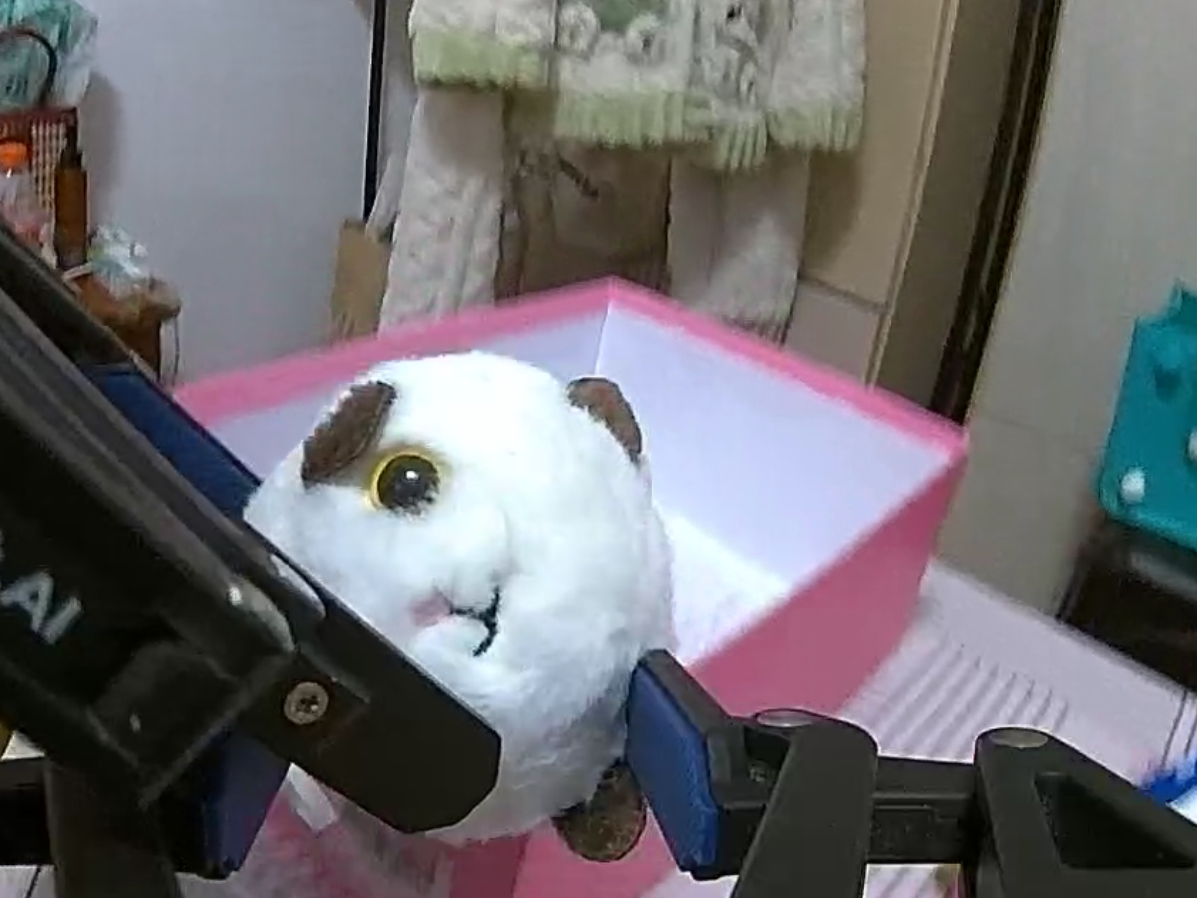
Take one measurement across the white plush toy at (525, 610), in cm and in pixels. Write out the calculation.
True size ≈ 6.7 cm
Opposite edges: (382, 361), (614, 765)
Apparent size = √((614 − 382)² + (765 − 361)²) = 466 px
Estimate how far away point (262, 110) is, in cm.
152.6
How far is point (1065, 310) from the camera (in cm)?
101.4
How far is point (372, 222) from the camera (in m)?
1.583
